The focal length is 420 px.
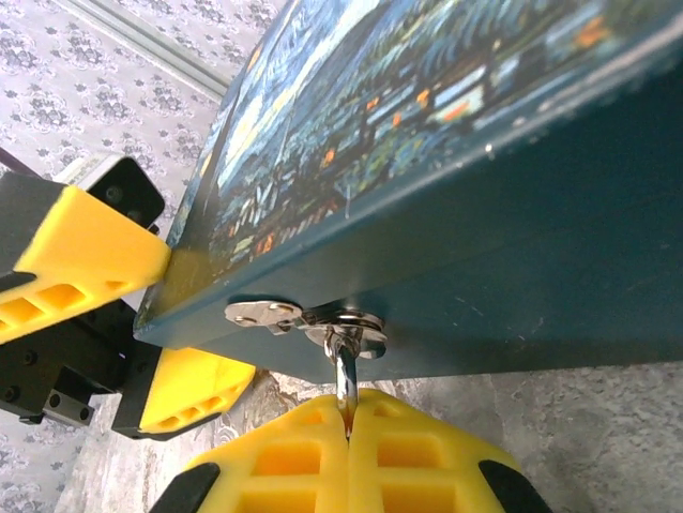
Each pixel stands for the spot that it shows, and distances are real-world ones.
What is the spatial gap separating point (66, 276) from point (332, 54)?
9.9cm

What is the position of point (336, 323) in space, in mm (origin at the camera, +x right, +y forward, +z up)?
(-1, 97, -16)

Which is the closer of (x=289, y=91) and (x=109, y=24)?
(x=289, y=91)

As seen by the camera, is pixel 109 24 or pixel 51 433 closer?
pixel 51 433

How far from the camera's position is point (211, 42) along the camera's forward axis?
659 mm

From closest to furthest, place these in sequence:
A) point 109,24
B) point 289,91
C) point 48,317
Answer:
point 289,91 → point 48,317 → point 109,24

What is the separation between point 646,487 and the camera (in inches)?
3.02

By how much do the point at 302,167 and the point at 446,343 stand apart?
55mm

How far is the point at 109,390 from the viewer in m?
0.217

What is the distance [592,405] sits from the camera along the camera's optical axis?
89mm

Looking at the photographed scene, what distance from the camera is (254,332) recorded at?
119 mm

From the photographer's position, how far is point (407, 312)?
9.1 centimetres

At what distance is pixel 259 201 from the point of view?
96mm

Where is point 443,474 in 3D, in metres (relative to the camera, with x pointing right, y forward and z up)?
(0.015, 0.060, -0.032)

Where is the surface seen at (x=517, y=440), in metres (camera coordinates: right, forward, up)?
(0.042, 0.099, -0.044)

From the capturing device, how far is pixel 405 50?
69 millimetres

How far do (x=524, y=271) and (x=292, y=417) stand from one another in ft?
0.163

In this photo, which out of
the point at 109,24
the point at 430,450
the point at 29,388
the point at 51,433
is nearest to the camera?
the point at 430,450

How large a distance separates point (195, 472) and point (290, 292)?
3.7cm

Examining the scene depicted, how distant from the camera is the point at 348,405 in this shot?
0.273ft

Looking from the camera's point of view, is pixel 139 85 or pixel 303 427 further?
pixel 139 85

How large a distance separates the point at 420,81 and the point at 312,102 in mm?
37

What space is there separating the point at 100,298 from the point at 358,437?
10.3cm
